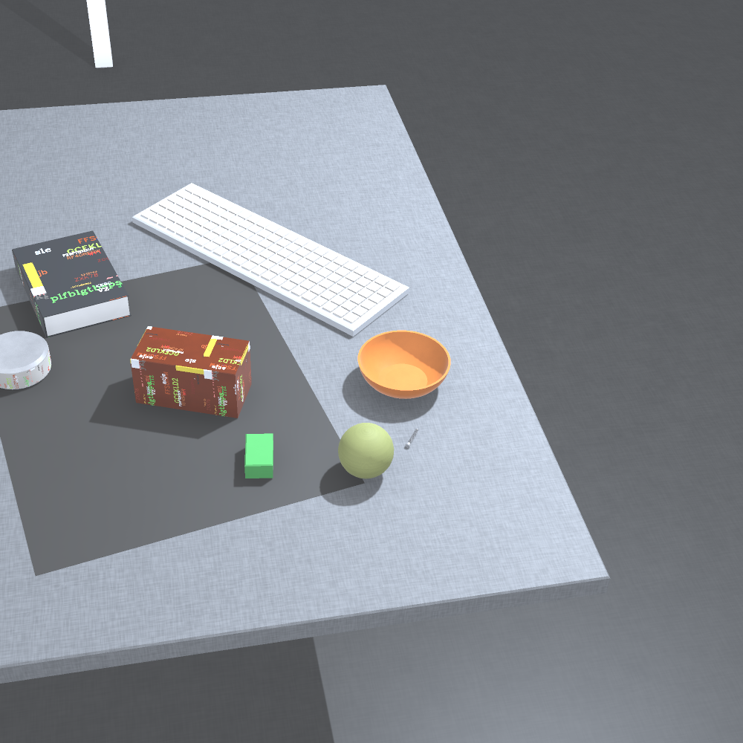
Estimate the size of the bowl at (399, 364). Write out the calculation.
Actual size ≈ 11.9 cm
Endpoints: (359, 364), (449, 364)
Size in the image = 449 - 359 = 90 px
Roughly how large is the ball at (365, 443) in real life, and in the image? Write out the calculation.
Actual size ≈ 6.5 cm
Endpoints: (365, 423), (365, 478)
Size in the image = 478 - 423 = 55 px
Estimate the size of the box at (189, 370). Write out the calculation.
Actual size ≈ 15.2 cm
Endpoints: (131, 362), (251, 380)
Size in the image = √((251 - 131)² + (380 - 362)²) = 121 px
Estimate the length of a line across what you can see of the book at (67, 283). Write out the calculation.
Actual size ≈ 12.4 cm
Endpoints: (27, 294), (114, 271)
Size in the image = √((114 - 27)² + (294 - 271)²) = 90 px
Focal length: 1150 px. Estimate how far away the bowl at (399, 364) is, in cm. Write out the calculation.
Depth = focal length · actual size / size in the image = 1150 · 11.9 / 90 = 152.1 cm
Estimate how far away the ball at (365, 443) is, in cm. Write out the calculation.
Depth = focal length · actual size / size in the image = 1150 · 6.5 / 55 = 135.9 cm
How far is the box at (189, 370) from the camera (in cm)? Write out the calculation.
Depth = focal length · actual size / size in the image = 1150 · 15.2 / 121 = 144.5 cm
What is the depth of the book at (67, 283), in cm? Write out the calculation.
Depth = focal length · actual size / size in the image = 1150 · 12.4 / 90 = 158.4 cm
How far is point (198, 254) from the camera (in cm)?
171.5
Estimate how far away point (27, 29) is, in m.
3.868
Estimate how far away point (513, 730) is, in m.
1.919
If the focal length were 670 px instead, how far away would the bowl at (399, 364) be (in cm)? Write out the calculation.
Depth = focal length · actual size / size in the image = 670 · 11.9 / 90 = 88.6 cm
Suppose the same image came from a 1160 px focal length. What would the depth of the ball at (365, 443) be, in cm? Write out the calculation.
Depth = focal length · actual size / size in the image = 1160 · 6.5 / 55 = 137.1 cm
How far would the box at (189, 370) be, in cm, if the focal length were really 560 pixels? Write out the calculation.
Depth = focal length · actual size / size in the image = 560 · 15.2 / 121 = 70.3 cm
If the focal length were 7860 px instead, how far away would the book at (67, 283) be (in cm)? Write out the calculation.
Depth = focal length · actual size / size in the image = 7860 · 12.4 / 90 = 1082.9 cm
